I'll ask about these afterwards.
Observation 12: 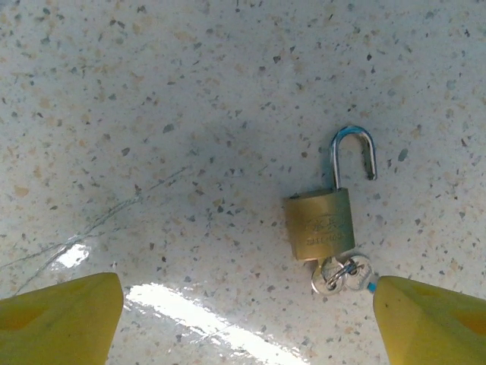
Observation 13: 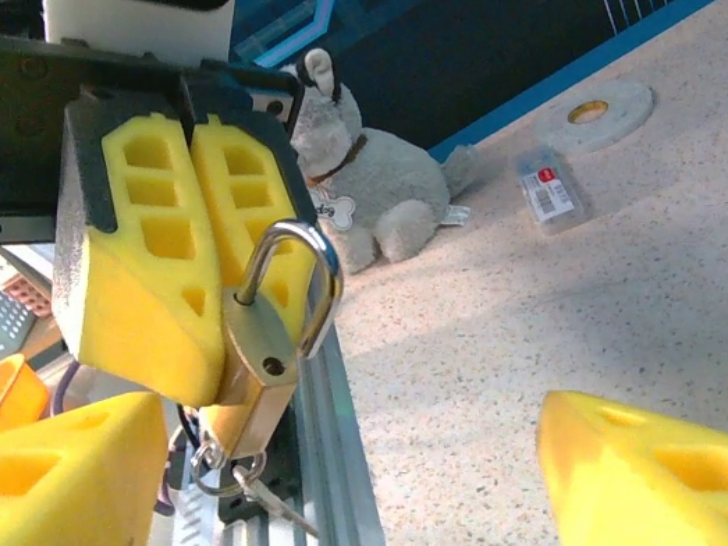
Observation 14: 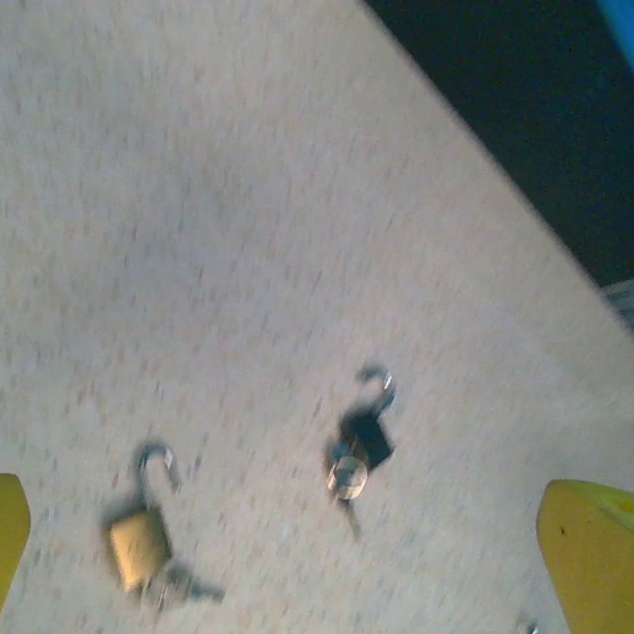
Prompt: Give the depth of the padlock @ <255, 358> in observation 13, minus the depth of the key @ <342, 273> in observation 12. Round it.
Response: -3cm

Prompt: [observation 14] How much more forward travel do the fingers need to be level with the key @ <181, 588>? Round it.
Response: 8cm

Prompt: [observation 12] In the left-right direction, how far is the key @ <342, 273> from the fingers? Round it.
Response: right 4cm

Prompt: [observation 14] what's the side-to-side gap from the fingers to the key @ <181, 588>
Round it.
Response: left 4cm

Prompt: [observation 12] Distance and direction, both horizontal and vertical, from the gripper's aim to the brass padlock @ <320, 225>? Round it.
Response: right 3cm / up 1cm

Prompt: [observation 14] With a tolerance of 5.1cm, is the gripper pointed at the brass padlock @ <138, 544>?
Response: nope

